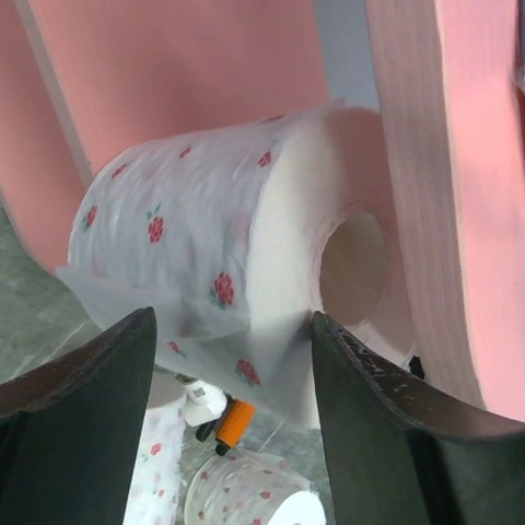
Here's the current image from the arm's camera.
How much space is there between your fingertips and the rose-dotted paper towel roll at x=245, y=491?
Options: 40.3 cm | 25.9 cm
40.3 cm

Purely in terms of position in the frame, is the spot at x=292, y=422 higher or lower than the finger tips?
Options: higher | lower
lower

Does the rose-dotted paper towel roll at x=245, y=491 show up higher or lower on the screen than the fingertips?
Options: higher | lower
lower

